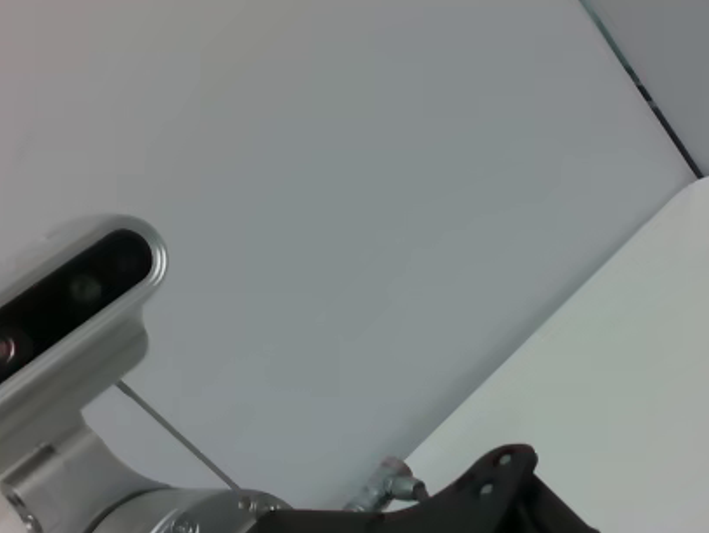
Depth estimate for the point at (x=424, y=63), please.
71.3 cm.
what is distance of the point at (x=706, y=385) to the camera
57.9 cm.
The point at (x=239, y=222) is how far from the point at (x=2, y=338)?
47.4 cm.
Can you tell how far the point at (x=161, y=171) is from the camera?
68.0 cm.
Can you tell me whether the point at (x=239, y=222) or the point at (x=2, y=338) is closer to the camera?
The point at (x=2, y=338).
